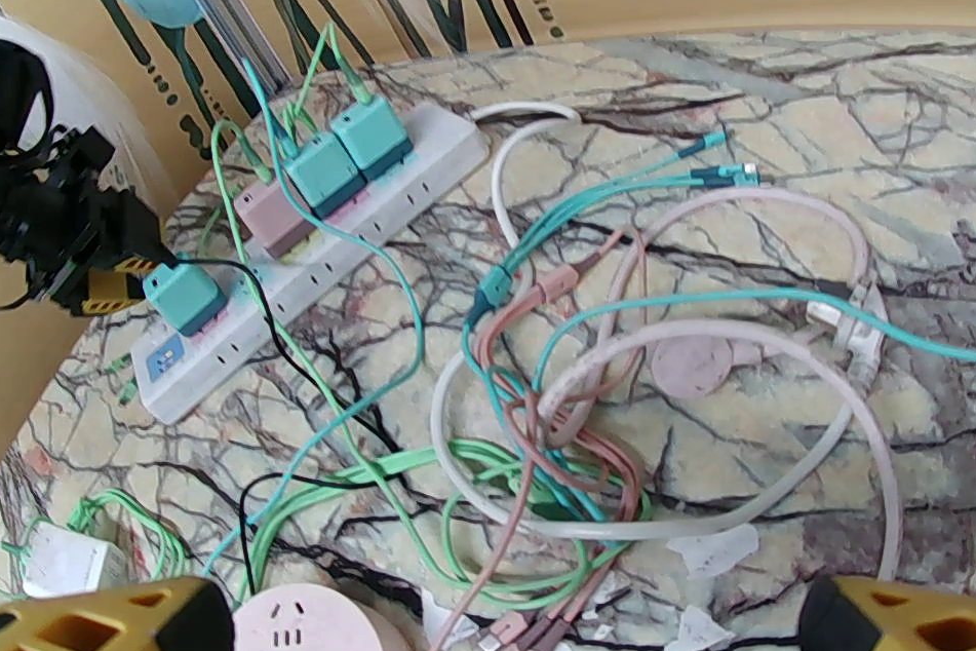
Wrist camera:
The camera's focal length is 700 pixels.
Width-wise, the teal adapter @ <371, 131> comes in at 4 centimeters.
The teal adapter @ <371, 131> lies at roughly 45 centimeters from the camera.
